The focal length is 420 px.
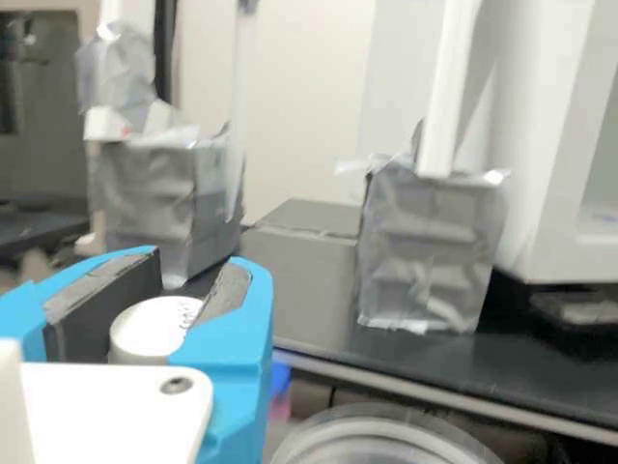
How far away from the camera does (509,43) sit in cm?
32.3

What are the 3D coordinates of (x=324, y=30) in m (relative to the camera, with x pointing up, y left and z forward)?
(0.488, -0.029, 1.027)

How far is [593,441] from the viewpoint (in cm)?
23.2

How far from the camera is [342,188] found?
110.4cm

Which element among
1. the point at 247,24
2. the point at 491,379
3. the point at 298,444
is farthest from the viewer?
the point at 247,24

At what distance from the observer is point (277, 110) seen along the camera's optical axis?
1.106 m

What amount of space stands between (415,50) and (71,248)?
39.5cm

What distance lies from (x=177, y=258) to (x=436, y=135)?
0.735ft

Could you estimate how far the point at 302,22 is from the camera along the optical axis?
3.393 feet

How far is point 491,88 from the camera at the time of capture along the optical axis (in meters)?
0.342

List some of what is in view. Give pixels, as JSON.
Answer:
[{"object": "round white cap", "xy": [147, 331]}]

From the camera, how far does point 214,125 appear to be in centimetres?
116.1

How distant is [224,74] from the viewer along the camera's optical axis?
1121 millimetres

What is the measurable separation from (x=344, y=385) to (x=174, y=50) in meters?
1.122

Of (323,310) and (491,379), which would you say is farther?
(323,310)

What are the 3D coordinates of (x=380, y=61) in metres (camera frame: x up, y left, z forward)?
(0.209, -0.083, 0.519)

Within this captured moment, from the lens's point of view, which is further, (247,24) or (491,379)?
(247,24)

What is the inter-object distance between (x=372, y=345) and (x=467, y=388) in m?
0.063
